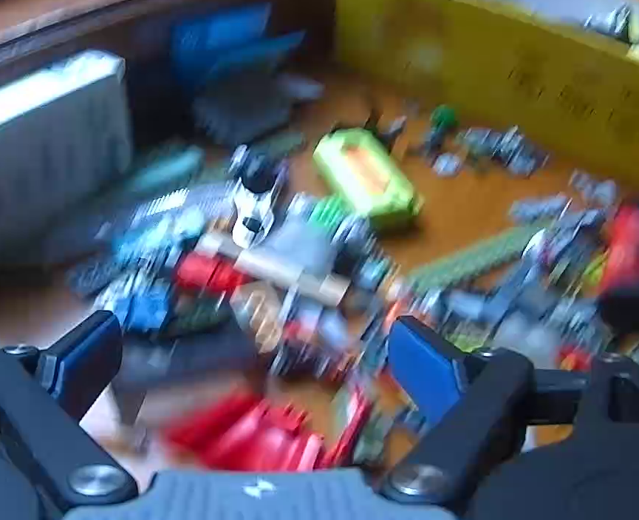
is the point at (594, 387) nearer to camera compared to the point at (81, 146)
=> yes
Guess how far the point at (600, 228) is from the lens.
=> 31.7 cm
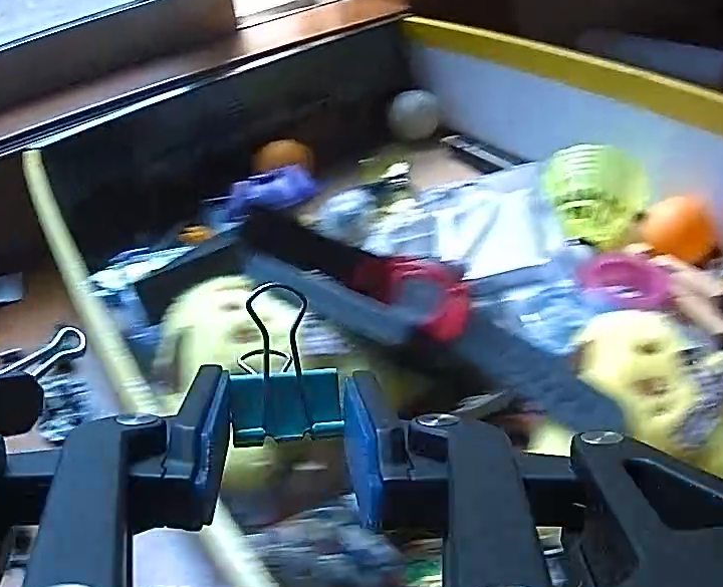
is the point at (564, 112) nearer to camera compared to the point at (272, 391)
=> no
Guess how far the point at (398, 238) is from the lens.
=> 37.5 cm
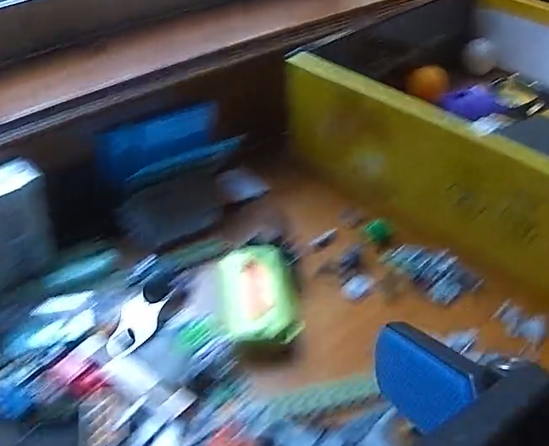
is the point at (296, 200) nearer to camera compared to the point at (546, 241)
=> no
Guess how far the point at (191, 137) is from the lens.
=> 46.2 cm
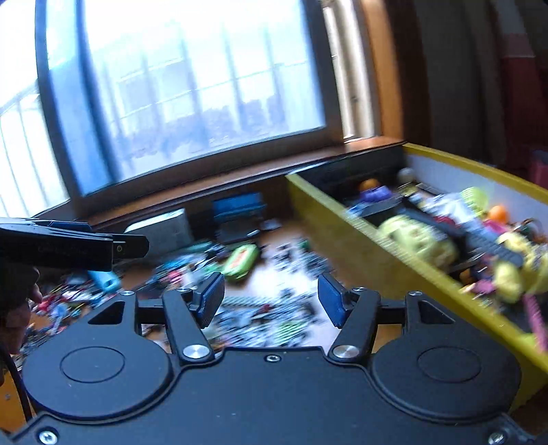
is the point at (415, 378) nearer to camera compared to the point at (65, 245)
=> yes
Guess how far the point at (259, 276) is from the lens.
=> 38.2 cm
